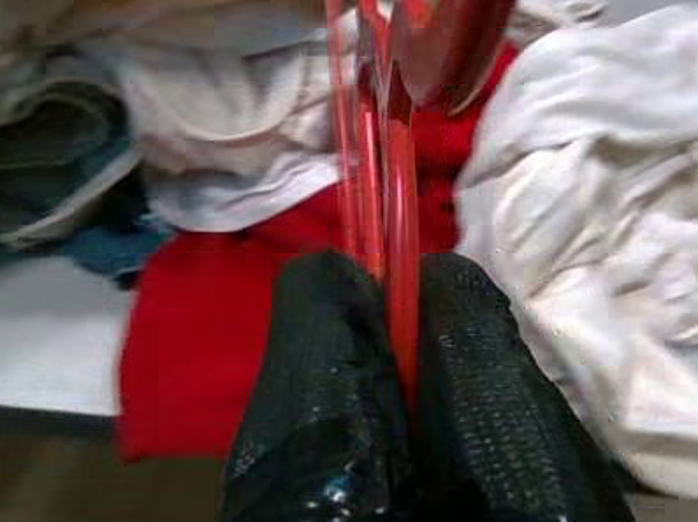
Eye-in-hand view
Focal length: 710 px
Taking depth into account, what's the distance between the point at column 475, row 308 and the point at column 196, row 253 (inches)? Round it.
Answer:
11 in
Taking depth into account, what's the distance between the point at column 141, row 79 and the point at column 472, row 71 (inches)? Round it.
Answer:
12 in
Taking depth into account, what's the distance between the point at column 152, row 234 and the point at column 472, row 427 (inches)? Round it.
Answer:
13 in
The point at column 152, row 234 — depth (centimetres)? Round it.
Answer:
37 cm
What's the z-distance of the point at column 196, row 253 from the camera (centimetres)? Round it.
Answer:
35 cm
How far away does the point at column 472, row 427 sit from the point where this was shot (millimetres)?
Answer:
63 mm
